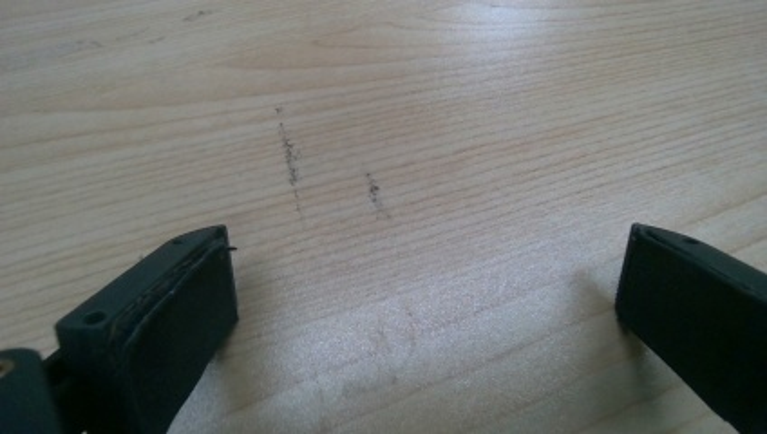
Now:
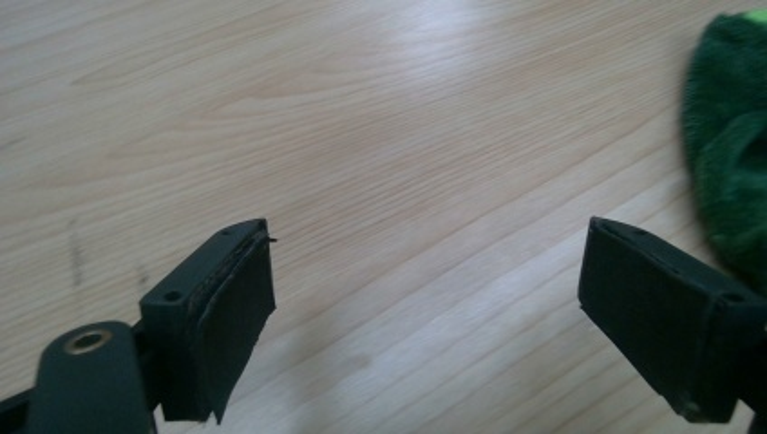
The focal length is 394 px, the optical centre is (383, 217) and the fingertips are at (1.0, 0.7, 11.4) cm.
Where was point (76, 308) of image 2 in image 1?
[295, 209]
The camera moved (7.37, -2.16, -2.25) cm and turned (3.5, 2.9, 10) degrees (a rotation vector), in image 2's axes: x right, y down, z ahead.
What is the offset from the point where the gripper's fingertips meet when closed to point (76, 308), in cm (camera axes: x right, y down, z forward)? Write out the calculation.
Match in image 1: (295, 209)
Lens distortion: small
With the camera's turn undone = (295, 209) rotated by (-3.5, -2.9, -10) degrees = (276, 250)
Shift in x = 276 - 76 = 200 px
Pixels from centre = 276 - 383 = -107 px
Depth = (focal length × move right - pixels from centre × move ahead) / shift = (394 × 7.37 - (-107) × (-2.25)) / 200 = (2903.78 - 240.75) / 200 = 2663.03 / 200 = 13.3 cm
Right of the camera = (x - centre x) × depth / focal length = (76 - 383) × 13.3 / 394 = -10.4 cm
Down from the camera = (y - centre y) × depth / focal length = (308 - 217) × 13.3 / 394 = 3.1 cm
From the fingertips = (right, down, depth) - fingertips = (-10.4, 3.1, 13.3) - (1.0, 0.7, 11.4) = (-11.4, 2.4, 1.9) cm
Between the fingers? no
